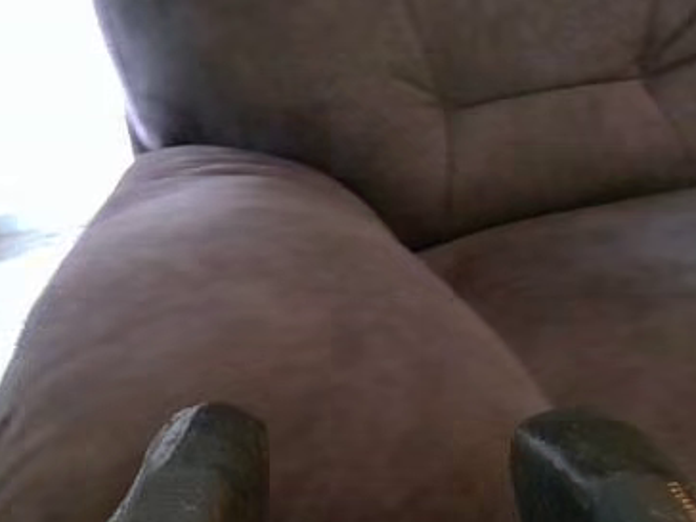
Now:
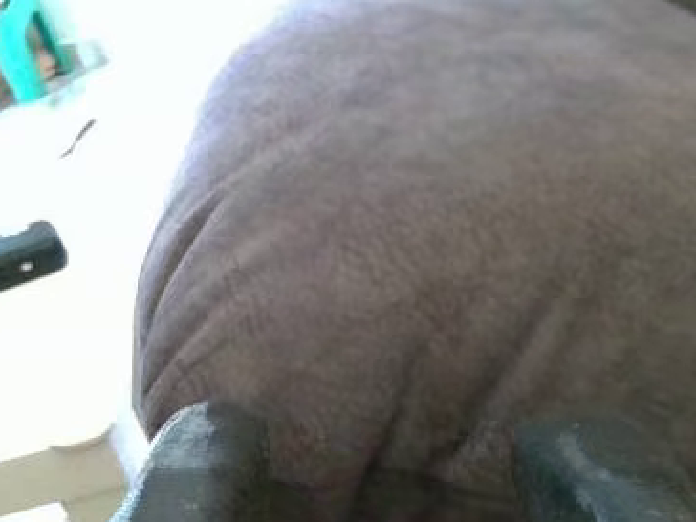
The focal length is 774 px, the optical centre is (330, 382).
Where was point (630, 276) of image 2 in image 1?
hidden
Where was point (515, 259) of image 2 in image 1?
hidden
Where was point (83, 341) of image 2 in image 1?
out of view
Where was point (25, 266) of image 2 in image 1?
out of view
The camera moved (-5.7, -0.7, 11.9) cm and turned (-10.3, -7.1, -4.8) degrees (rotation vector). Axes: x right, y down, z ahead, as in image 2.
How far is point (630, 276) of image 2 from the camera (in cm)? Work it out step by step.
Match in image 1: hidden, so can't triangulate
Depth: about 15.0 cm
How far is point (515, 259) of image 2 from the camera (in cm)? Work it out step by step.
Match in image 1: hidden, so can't triangulate
Depth: about 15.0 cm
